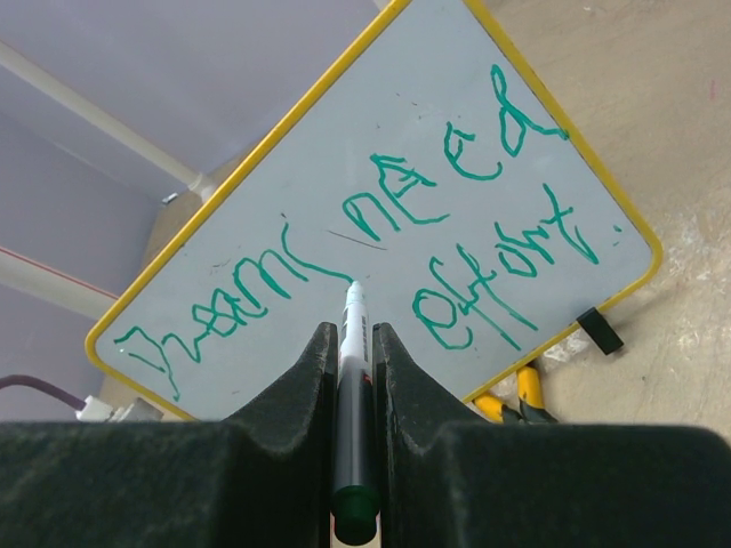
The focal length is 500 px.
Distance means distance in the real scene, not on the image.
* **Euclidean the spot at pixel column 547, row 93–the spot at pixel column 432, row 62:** 5.7 cm
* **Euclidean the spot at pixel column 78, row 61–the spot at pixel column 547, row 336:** 78.4 cm
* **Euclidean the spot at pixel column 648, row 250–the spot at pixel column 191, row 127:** 76.4 cm
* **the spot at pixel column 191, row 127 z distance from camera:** 84.2 cm
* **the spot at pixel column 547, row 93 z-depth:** 23.3 cm
